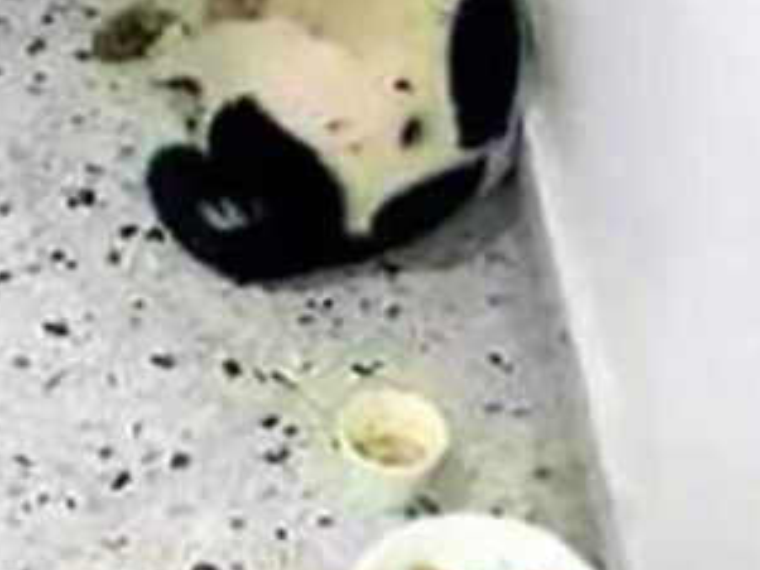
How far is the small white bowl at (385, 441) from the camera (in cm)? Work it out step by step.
Opposite edges: (391, 384), (391, 512)
Physical span ≈ 9.4 cm
Apparent span = 512 - 384 = 128 px
Focal length ≈ 2330 px
Depth = focal length * physical span / apparent span = 2330 * 9.4 / 128 = 171.1 cm
